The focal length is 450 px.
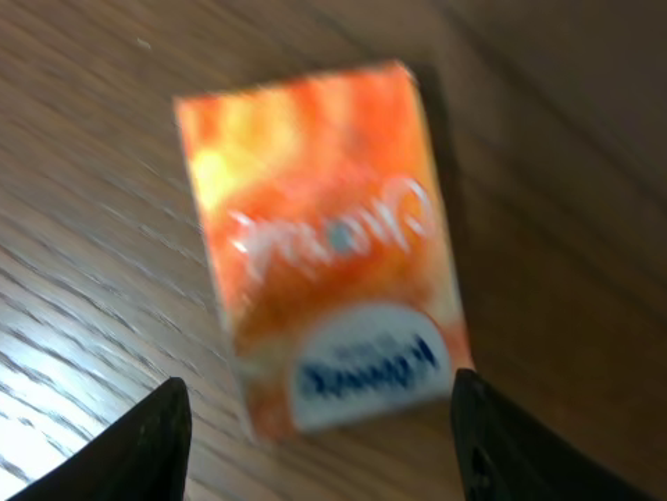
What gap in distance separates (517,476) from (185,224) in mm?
91

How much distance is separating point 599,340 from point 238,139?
0.377 feet

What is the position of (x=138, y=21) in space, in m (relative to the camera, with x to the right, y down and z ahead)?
(-0.050, -0.059, 0.112)

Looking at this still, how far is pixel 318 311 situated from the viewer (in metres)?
0.096

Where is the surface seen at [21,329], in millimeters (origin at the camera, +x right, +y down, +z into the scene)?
(-80, 20, 111)

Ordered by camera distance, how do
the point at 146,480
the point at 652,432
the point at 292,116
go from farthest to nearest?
the point at 652,432 > the point at 292,116 > the point at 146,480

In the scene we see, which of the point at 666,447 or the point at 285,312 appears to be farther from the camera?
the point at 666,447

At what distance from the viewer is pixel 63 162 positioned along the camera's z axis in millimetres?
111

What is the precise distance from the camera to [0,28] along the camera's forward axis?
4.25 inches

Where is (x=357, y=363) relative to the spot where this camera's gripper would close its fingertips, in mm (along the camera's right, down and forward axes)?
(10, -10, 4)

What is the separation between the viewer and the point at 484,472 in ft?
0.266

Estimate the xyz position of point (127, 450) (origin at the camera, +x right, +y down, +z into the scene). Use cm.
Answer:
(-3.1, 3.0, 6.5)

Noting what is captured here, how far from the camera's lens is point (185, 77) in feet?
0.375

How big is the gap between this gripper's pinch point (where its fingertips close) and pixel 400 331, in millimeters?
26

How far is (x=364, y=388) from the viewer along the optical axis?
10.0cm

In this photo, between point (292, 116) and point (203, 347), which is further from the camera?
point (203, 347)

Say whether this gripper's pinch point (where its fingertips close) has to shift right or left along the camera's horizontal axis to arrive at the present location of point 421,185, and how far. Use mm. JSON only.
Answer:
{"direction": "right", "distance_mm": 24}

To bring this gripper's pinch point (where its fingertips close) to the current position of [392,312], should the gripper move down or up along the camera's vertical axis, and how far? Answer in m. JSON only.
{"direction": "up", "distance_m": 0.021}

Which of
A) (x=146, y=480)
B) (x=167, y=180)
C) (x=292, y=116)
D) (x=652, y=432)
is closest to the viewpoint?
(x=146, y=480)

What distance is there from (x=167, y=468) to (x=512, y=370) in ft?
0.309

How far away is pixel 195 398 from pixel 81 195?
6.0cm

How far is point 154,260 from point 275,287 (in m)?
0.040

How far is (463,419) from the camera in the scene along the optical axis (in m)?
0.089

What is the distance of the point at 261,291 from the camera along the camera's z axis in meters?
0.095

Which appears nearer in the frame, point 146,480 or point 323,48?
point 146,480

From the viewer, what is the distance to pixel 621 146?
0.431 feet

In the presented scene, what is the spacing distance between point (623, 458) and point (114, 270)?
0.153m
